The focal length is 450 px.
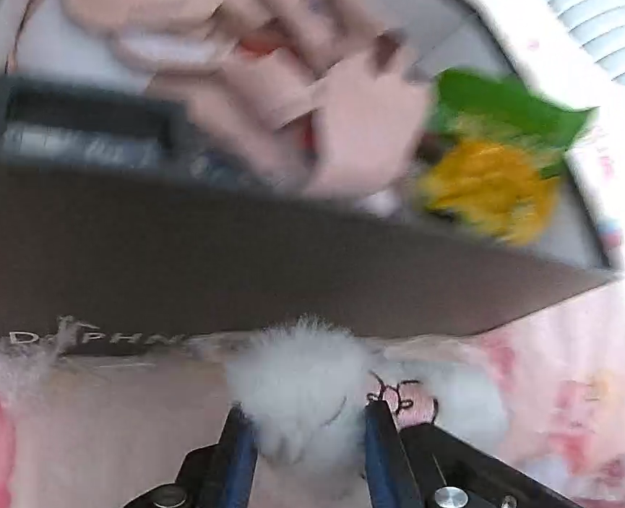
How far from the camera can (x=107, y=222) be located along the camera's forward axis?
0.084 meters

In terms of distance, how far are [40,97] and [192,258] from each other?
0.263 ft

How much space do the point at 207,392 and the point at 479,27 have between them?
1.027ft

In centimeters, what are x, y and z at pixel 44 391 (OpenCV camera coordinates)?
(-9.7, 4.7, 13.4)

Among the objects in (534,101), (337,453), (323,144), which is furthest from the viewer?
(534,101)

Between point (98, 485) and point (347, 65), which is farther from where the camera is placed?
point (347, 65)

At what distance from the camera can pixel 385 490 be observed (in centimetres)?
8.3

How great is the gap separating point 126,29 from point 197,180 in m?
0.119

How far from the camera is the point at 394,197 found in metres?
0.209

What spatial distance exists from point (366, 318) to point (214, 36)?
140mm

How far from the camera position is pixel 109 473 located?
133 mm

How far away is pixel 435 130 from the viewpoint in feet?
0.782

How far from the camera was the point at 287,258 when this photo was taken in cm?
11.4

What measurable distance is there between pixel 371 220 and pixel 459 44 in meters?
0.275

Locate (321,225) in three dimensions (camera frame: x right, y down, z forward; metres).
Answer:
(0.002, -0.007, 0.102)

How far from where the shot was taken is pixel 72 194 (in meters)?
0.073

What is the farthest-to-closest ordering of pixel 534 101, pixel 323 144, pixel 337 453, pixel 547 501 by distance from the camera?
pixel 534 101, pixel 323 144, pixel 337 453, pixel 547 501

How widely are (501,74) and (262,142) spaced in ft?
0.673

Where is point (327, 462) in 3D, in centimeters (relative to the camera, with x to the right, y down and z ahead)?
(0.4, 5.3, 10.6)

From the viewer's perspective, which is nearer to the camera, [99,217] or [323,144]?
[99,217]

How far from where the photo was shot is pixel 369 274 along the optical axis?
0.136m

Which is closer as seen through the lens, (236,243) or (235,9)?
(236,243)

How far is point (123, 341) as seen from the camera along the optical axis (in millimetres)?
144
